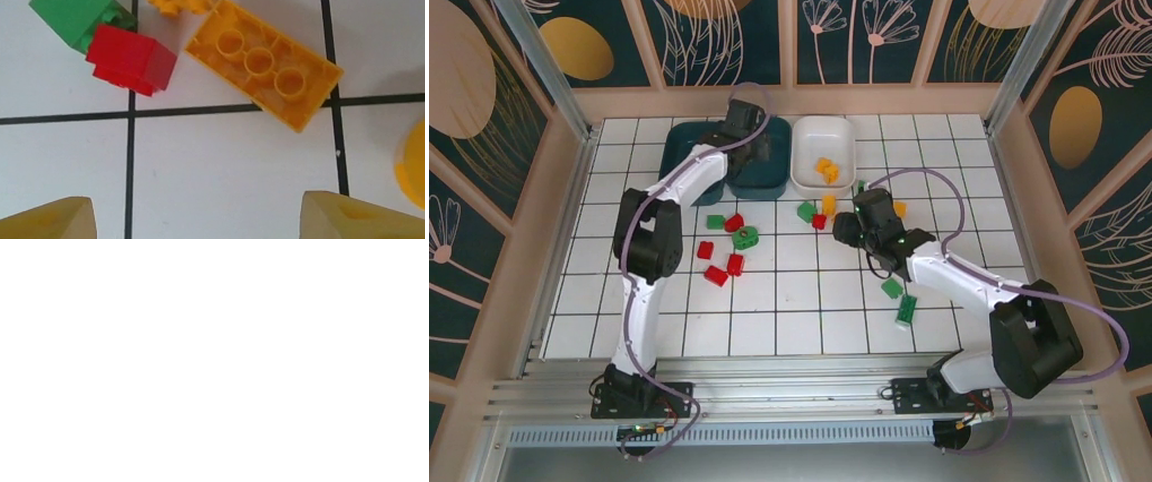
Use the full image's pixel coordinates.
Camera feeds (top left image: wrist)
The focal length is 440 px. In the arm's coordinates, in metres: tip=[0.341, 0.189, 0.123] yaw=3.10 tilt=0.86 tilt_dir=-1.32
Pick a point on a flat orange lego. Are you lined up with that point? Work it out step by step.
Flat orange lego: pixel (264, 63)
Where the gripper would land if lowered vertically: (275, 214)
Offset right in the picture ≈ 0.003 m
Offset up in the picture ≈ 0.063 m
Picture right, in the arm's axes = (cos(yaw), sin(yaw)) = (cos(3.10), sin(3.10)) = (-0.999, 0.042)
Picture up, in the arm's axes = (-sin(yaw), cos(yaw)) = (-0.042, -0.999)
Move = offset right × picture right + offset up × picture up = 0.003 × (-0.999, 0.042) + 0.063 × (-0.042, -0.999) = (-0.006, -0.063) m
Target = tip + move = (0.341, 0.189) + (-0.006, -0.063) = (0.335, 0.126) m
Distance to move = √((-0.006)² + (-0.063)²) = 0.063 m
Lined up (within 0.02 m)? 0.063 ≥ 0.02, so no
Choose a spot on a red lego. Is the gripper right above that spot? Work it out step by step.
Red lego: pixel (131, 58)
Where the gripper would land if lowered vertically: (275, 214)
Offset right in the picture ≈ -0.054 m
Offset up in the picture ≈ 0.068 m
Picture right, in the arm's axes = (cos(yaw), sin(yaw)) = (cos(3.10), sin(3.10)) = (-0.999, 0.042)
Picture up, in the arm's axes = (-sin(yaw), cos(yaw)) = (-0.042, -0.999)
Move = offset right × picture right + offset up × picture up = -0.054 × (-0.999, 0.042) + 0.068 × (-0.042, -0.999) = (0.051, -0.070) m
Target = tip + move = (0.341, 0.189) + (0.051, -0.070) = (0.392, 0.119) m
Distance to move = √(0.051² + (-0.070)²) = 0.087 m
Lined up (within 0.02 m)? 0.087 ≥ 0.02, so no
